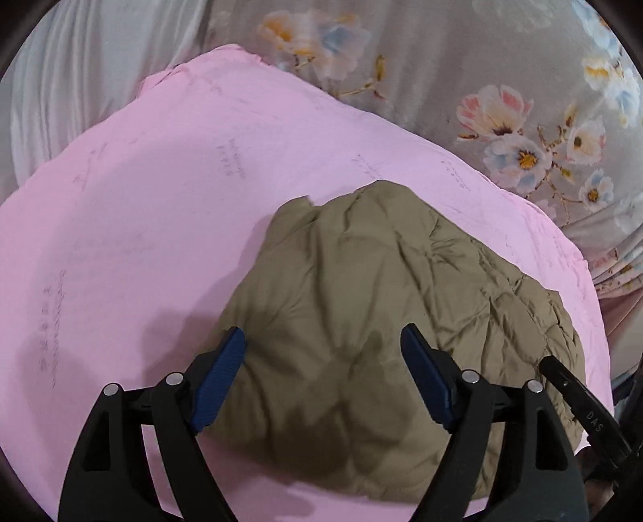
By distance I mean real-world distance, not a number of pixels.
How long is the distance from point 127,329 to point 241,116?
0.351 meters

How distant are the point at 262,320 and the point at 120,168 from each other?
0.280 m

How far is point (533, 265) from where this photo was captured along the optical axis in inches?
15.87

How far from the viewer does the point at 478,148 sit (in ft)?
1.710

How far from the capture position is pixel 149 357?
0.138 metres

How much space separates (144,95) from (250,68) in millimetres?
240

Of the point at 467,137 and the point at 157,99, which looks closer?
the point at 157,99

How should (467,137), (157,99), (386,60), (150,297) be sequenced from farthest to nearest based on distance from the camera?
1. (467,137)
2. (386,60)
3. (157,99)
4. (150,297)

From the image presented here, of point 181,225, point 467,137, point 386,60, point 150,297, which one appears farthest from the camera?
point 467,137

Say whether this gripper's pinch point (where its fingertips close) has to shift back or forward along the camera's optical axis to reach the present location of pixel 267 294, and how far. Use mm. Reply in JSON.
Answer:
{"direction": "forward", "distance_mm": 29}

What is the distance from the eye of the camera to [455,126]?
1.635ft

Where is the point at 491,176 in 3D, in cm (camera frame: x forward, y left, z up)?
(56.8, -49.9, 24.8)

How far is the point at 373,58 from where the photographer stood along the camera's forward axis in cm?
42.3

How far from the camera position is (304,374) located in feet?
0.435

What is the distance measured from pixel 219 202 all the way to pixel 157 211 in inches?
2.71

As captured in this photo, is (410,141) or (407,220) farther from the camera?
(410,141)

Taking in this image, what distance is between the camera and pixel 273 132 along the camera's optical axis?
13.75 inches

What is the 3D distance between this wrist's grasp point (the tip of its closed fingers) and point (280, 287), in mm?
46

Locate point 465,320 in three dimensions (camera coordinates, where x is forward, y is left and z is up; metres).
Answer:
(0.174, -0.119, -0.049)

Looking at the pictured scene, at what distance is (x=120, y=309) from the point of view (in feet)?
0.485

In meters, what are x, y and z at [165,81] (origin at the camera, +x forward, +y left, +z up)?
(0.305, 0.294, 0.339)

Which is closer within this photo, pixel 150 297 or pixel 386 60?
pixel 150 297

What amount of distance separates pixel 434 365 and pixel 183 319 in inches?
6.72

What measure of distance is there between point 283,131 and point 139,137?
0.756 feet

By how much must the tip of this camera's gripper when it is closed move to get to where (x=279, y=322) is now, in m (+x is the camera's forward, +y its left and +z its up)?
(0.019, 0.026, -0.004)

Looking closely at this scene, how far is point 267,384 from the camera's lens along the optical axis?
13.1 cm

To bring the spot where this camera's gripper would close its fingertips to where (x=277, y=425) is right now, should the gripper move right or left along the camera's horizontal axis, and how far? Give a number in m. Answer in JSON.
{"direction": "left", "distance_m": 0.025}
